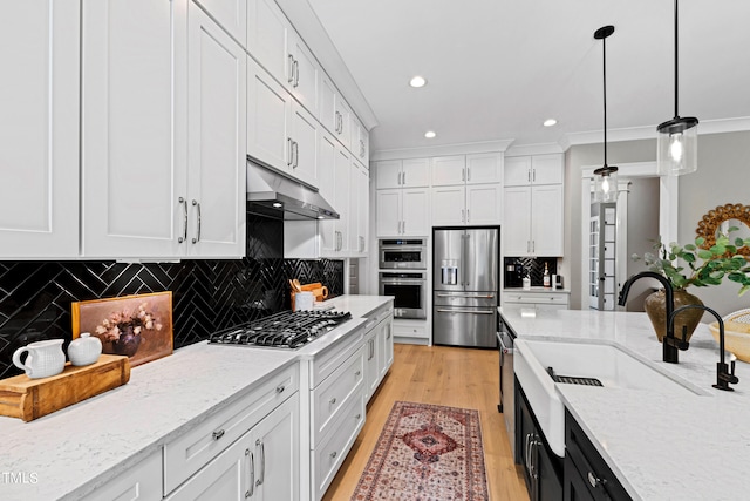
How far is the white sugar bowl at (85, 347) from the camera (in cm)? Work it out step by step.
Edges: (67, 349), (102, 349)
True size: about 11.1 cm
Size in pixels = 102 - 67 = 35 px
Focal length: about 330 px
Depth = focal length * true size / size in pixels = 330 * 11.1 / 35 = 104.7 cm
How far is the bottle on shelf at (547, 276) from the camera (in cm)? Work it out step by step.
Edges: (546, 262), (546, 288)
True size: about 37.1 cm
Size in pixels = 288 - 262 = 26 px
Depth = focal length * true size / size in pixels = 330 * 37.1 / 26 = 470.9 cm
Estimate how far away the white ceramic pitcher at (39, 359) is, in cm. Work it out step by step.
Edges: (12, 359), (66, 359)
True size: about 15.2 cm
Size in pixels = 66 - 12 = 54 px
Depth = focal length * true size / size in pixels = 330 * 15.2 / 54 = 92.9 cm
